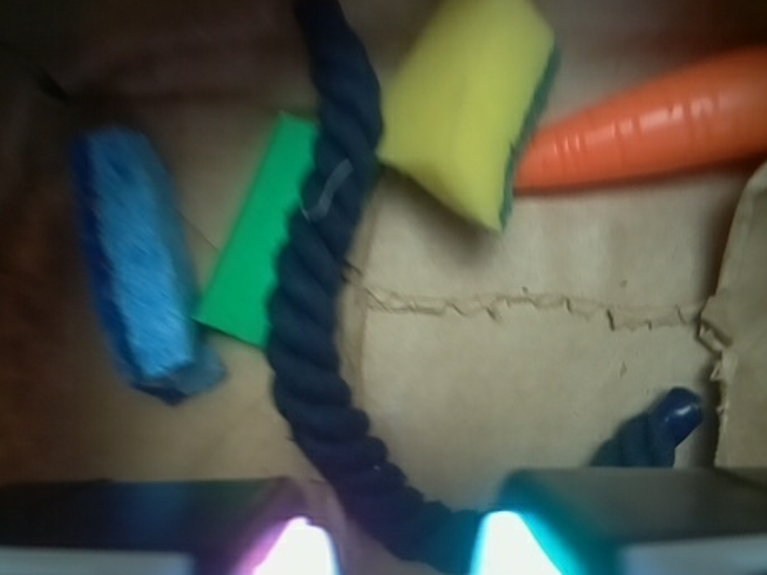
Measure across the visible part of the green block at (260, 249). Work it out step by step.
True size ≈ 6.1 cm
Edges: (227, 334), (311, 124)
Size in pixels = √((311 − 227)² + (334 − 124)²) = 226 px
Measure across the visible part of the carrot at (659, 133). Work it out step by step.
True size ≈ 2.5 cm
Edges: (646, 82), (669, 171)
Size in pixels = √((669 − 646)² + (171 − 82)²) = 92 px
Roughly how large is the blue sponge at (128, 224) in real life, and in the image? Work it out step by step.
True size ≈ 7.7 cm
Edges: (102, 129), (178, 402)
Size in pixels = √((178 − 102)² + (402 − 129)²) = 283 px
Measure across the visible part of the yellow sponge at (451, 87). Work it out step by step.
True size ≈ 3.7 cm
Edges: (399, 70), (536, 115)
Size in pixels = √((536 − 399)² + (115 − 70)²) = 144 px
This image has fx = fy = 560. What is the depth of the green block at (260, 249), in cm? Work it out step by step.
Depth = focal length × true size ÷ size in pixels = 560 × 6.1 ÷ 226 = 15.1 cm
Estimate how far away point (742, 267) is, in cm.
15.4
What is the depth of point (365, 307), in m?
0.163
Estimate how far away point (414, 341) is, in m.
0.163
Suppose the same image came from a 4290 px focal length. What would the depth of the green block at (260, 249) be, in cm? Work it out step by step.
Depth = focal length × true size ÷ size in pixels = 4290 × 6.1 ÷ 226 = 115.8 cm
